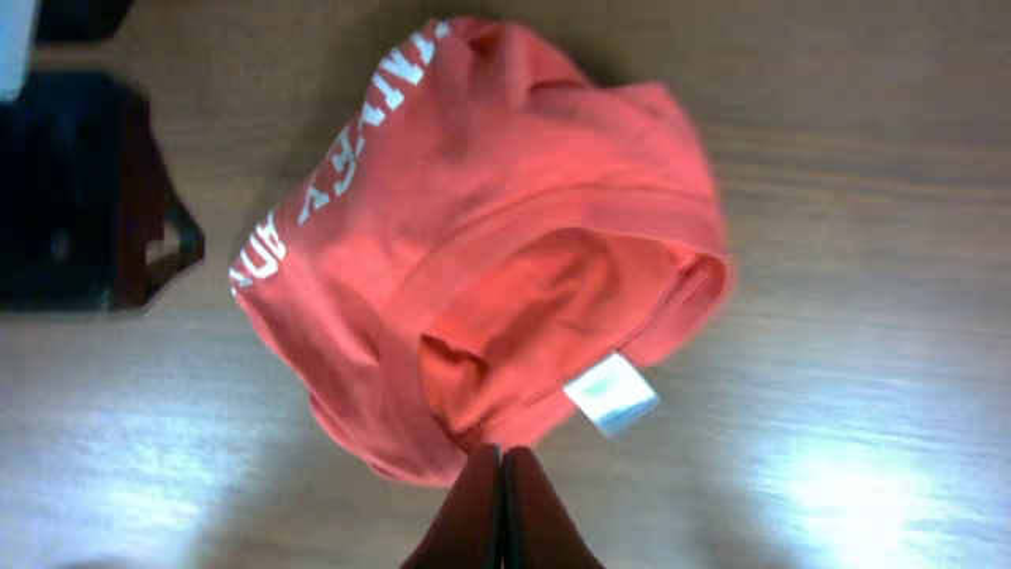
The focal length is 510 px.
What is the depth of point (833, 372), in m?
0.30
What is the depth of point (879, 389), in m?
0.29
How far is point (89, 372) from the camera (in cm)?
35.0
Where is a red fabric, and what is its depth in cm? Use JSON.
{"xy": [490, 250], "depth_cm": 24.0}
